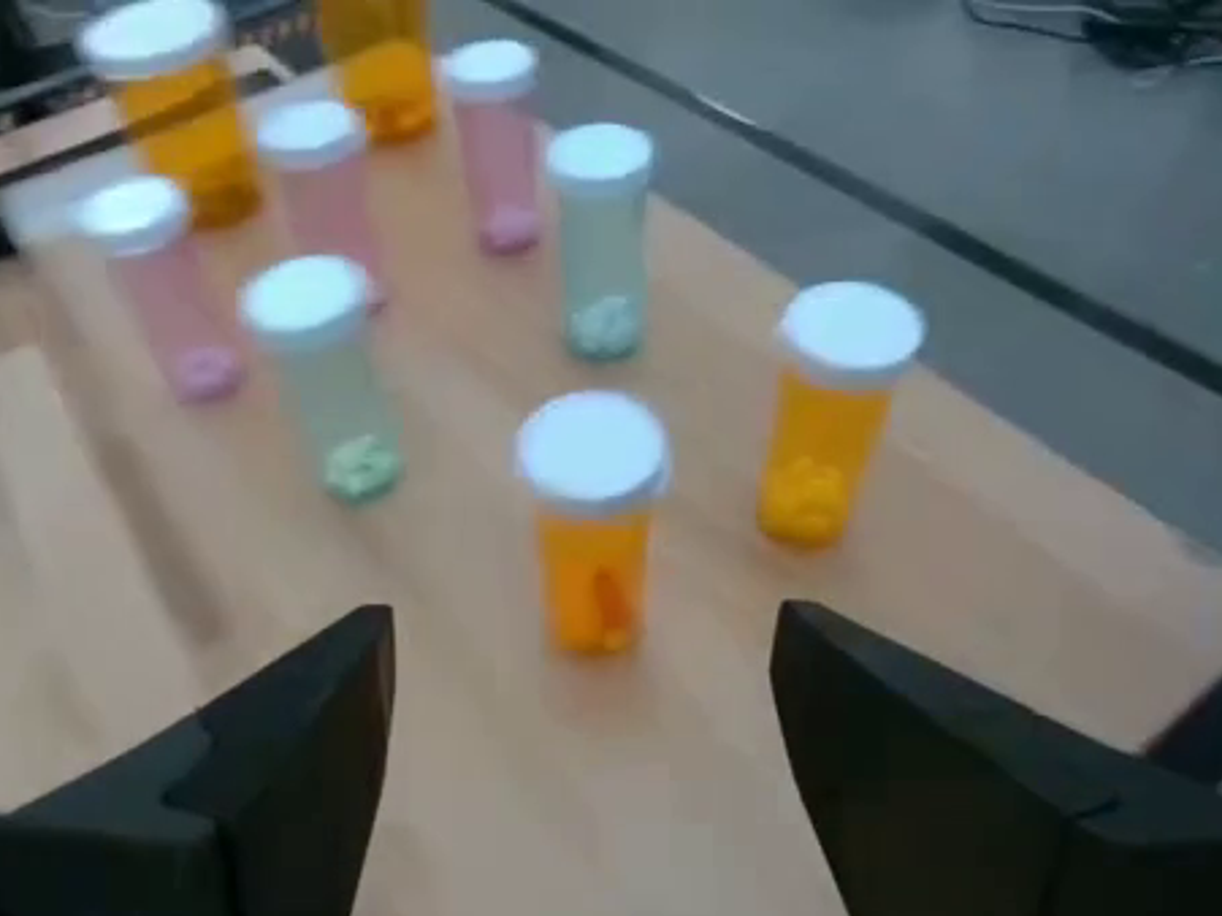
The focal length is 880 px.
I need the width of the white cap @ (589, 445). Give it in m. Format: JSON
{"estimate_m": 0.026}

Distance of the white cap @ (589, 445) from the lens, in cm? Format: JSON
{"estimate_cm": 15.8}

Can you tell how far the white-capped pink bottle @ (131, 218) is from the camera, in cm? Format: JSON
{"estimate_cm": 21.9}

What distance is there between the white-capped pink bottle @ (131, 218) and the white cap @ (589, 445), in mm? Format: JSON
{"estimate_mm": 139}

